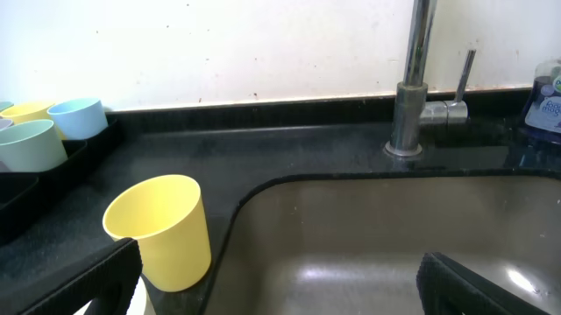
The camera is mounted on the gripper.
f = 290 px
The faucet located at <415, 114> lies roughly 0.321 meters from the fingertips.
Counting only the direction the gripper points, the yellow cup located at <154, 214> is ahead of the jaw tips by 0.116 meters.
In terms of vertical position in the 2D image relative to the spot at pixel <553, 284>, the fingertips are further up.
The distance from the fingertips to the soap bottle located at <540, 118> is 0.446 meters.
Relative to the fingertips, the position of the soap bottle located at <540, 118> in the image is higher.
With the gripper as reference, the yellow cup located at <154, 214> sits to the left.
